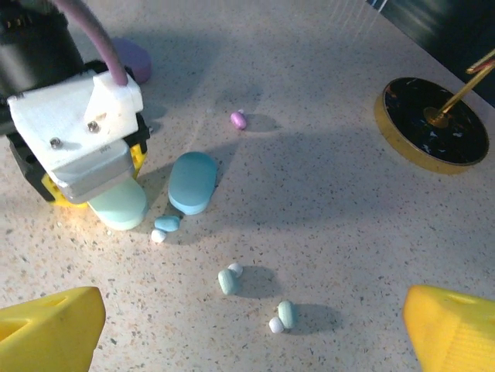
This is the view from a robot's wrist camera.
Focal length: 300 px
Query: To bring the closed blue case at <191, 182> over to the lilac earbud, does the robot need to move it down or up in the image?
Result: up
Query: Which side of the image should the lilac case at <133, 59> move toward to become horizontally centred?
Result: right
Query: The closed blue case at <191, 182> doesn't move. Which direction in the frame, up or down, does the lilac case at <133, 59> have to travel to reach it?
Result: down
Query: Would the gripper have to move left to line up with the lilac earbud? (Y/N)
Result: Y.
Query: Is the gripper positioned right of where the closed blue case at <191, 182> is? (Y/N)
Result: Y.
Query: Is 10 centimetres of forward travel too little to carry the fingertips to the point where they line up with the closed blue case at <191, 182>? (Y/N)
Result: Y.
